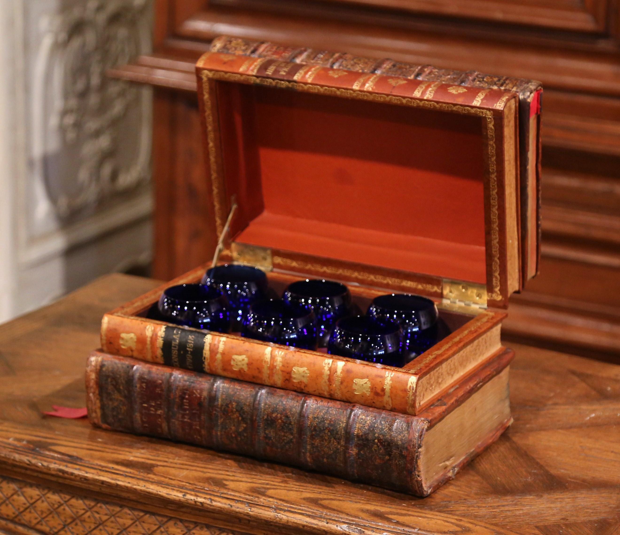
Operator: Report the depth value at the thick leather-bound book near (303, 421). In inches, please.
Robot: 41.7 in or so.
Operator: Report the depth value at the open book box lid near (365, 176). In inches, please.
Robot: 49.4 in or so.
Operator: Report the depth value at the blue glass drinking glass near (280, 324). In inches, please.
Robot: 43.7 in or so.
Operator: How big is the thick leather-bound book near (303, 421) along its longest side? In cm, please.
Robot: Best guess, 31.6 cm.
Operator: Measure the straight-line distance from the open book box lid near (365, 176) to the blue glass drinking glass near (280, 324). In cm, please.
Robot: 20.5 cm
